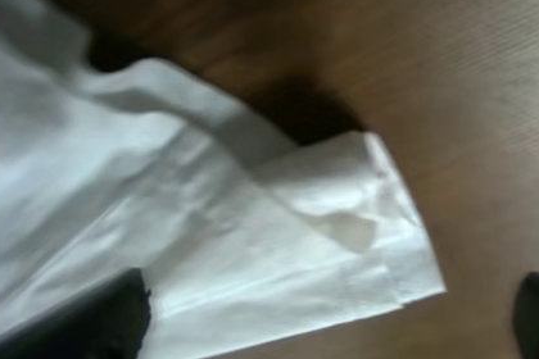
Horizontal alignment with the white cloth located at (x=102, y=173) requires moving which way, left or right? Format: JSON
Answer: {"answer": "left"}
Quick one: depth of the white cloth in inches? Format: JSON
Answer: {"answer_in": 5.9}
